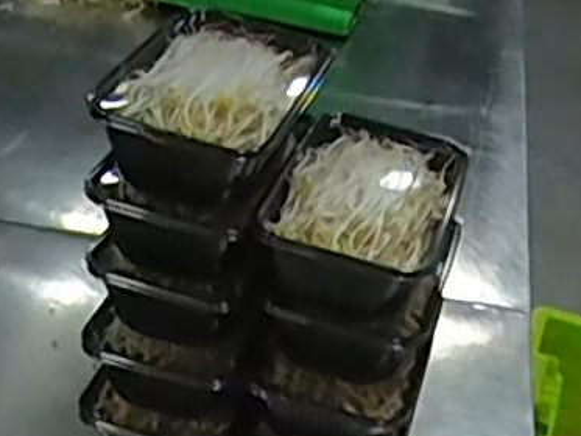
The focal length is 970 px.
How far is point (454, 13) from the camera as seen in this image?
5.298 ft

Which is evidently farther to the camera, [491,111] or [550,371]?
[491,111]

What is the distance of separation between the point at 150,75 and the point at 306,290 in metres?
0.177

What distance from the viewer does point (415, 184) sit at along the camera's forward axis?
26.66 inches

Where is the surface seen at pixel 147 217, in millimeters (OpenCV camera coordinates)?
(-95, -1, 656)

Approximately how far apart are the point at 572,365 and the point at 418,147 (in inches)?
18.51

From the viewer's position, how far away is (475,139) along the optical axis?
4.084 ft

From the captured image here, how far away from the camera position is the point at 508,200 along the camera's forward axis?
114.9 cm

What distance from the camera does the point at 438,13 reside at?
1.628m

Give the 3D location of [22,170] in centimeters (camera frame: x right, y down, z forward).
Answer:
(-33.2, -5.9, 123.4)

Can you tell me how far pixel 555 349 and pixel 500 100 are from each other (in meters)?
0.410

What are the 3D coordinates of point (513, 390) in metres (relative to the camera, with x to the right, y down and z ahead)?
(0.205, 0.159, 0.886)

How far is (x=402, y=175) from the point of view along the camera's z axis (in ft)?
2.220

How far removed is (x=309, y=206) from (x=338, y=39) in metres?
0.885

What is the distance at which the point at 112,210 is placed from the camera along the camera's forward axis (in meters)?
0.659

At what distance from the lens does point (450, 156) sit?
714 millimetres

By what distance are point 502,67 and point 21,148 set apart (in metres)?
0.691

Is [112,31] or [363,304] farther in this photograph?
[112,31]

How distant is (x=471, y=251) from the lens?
1.066m

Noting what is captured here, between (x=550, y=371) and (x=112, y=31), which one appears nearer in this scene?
(x=550, y=371)

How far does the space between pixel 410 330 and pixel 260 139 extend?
0.168m

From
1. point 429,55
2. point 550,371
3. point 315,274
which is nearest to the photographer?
point 315,274

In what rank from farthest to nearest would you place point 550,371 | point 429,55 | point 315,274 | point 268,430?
point 429,55
point 550,371
point 268,430
point 315,274
